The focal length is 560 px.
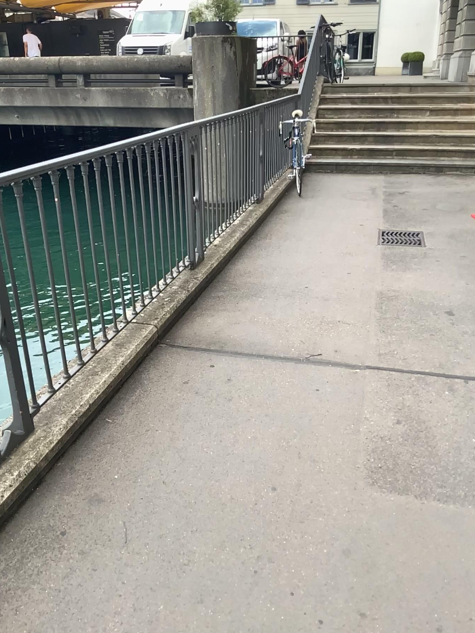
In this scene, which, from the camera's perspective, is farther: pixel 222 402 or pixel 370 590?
pixel 222 402

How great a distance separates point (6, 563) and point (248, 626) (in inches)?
32.3

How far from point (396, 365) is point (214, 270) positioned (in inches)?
75.8

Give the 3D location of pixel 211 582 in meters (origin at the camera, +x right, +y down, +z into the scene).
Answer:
(-0.08, 0.83, 1.76)

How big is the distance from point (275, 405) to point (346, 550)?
91cm

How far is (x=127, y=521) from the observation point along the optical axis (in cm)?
199

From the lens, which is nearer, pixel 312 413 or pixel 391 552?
pixel 391 552

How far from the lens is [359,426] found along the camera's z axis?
2.53m

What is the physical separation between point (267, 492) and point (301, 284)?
2.27 metres

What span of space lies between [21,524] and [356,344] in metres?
2.03

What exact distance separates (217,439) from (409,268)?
2688mm

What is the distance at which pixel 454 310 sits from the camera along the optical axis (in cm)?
372

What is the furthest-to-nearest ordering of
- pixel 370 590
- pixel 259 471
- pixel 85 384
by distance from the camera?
pixel 85 384
pixel 259 471
pixel 370 590

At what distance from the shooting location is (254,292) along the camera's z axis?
4048mm

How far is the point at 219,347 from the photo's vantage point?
10.7ft

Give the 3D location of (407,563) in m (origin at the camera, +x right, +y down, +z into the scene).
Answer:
(0.55, 0.80, 1.83)

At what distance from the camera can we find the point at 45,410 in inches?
94.3

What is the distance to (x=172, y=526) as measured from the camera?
1.97 meters

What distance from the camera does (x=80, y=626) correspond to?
1610mm

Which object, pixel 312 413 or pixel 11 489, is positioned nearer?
pixel 11 489

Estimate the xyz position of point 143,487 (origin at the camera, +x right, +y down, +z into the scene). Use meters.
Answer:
(-0.36, 0.66, 2.15)

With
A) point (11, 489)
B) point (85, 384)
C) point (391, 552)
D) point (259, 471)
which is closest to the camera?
point (391, 552)

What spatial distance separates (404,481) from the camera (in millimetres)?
2189
